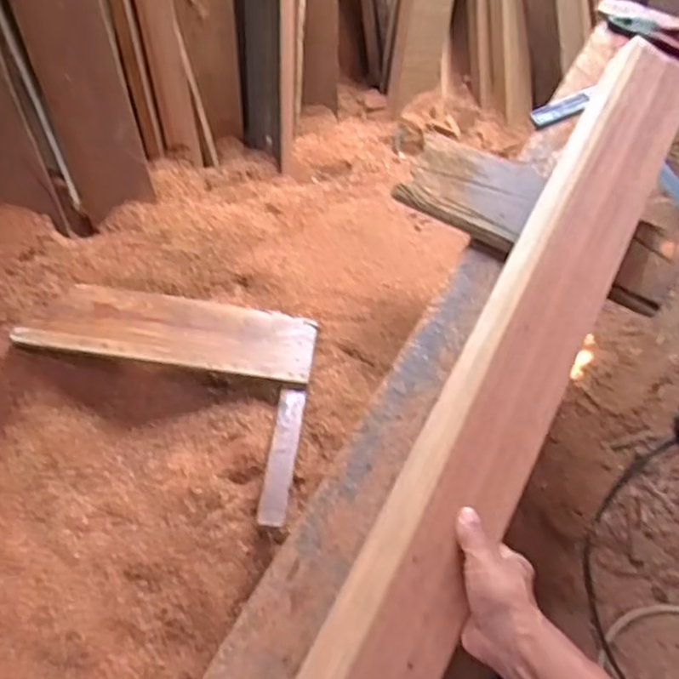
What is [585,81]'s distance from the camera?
103.8 centimetres

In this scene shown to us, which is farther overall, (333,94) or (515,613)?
(333,94)

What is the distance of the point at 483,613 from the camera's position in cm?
56.2

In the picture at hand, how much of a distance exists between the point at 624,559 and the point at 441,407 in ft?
2.669

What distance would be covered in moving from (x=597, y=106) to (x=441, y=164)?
0.217 metres

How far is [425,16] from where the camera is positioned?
135.8 cm

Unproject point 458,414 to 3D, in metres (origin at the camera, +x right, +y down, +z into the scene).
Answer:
(0.121, 0.077, 0.676)

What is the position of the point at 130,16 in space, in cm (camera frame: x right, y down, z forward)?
(-30.2, -46.6, 95.7)

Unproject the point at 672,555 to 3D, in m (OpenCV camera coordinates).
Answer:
(0.641, 0.415, 1.275)

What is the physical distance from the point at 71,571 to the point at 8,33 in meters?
0.688

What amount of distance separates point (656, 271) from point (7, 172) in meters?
0.860

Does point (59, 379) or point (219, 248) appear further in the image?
point (219, 248)

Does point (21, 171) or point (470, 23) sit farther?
point (470, 23)

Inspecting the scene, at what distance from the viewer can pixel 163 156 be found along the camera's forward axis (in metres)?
1.108

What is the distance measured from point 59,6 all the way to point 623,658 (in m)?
1.393

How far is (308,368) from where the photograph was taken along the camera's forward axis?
2.946 ft

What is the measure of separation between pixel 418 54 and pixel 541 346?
91.3 cm

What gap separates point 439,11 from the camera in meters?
1.365

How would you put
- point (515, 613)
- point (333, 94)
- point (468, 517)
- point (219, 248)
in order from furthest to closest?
1. point (333, 94)
2. point (219, 248)
3. point (468, 517)
4. point (515, 613)

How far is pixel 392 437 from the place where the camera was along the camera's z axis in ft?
2.657

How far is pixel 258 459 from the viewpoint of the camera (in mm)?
834

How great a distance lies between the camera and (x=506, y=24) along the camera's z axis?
1430mm

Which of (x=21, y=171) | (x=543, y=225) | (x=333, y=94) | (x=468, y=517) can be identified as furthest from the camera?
(x=333, y=94)
